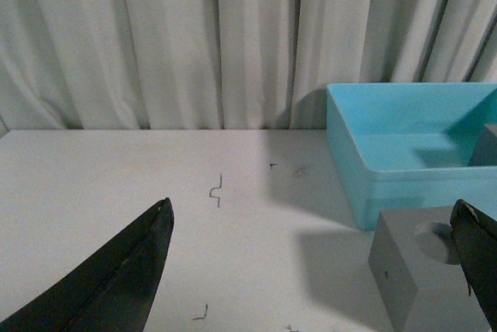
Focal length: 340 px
Operator: how far is the hand from the round-recess cube seen at x=424, y=272 at the finger tips
Answer in a sentence.
Robot: The fingertips are 237 mm from the round-recess cube seen at x=424, y=272.
